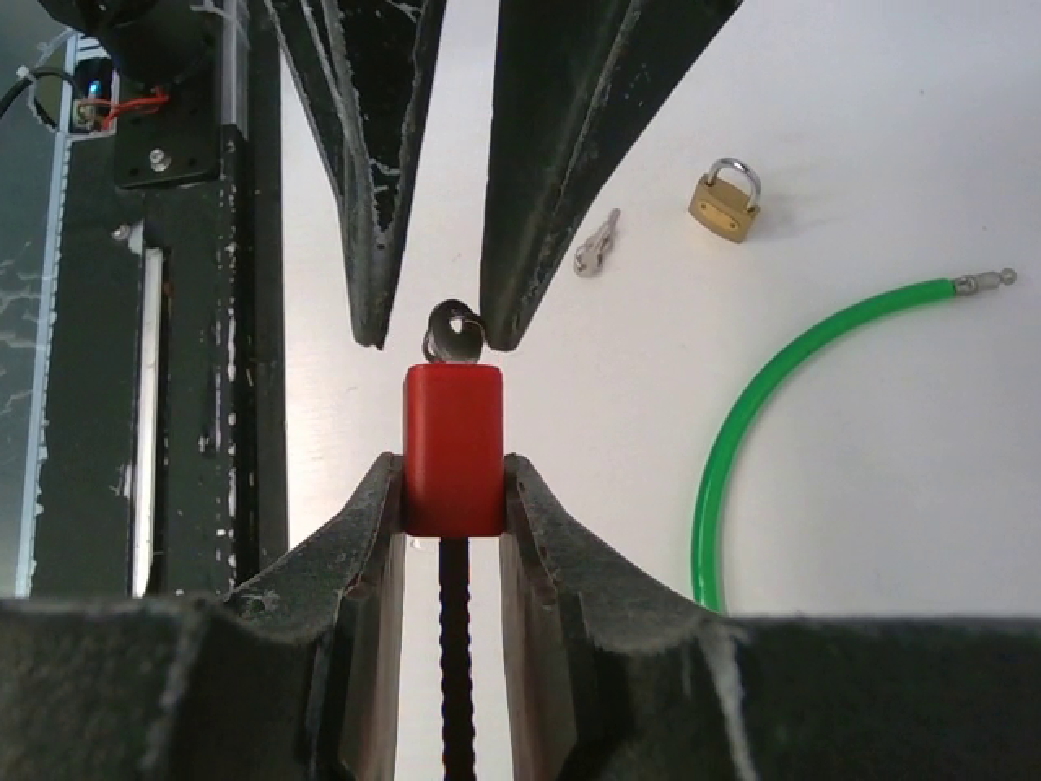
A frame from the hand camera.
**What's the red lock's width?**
Best guess: 1.7 cm.

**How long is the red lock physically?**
Maybe 3.0 cm.

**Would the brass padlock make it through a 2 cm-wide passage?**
No.

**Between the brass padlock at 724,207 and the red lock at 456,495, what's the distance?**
Roughly 32.8 cm.

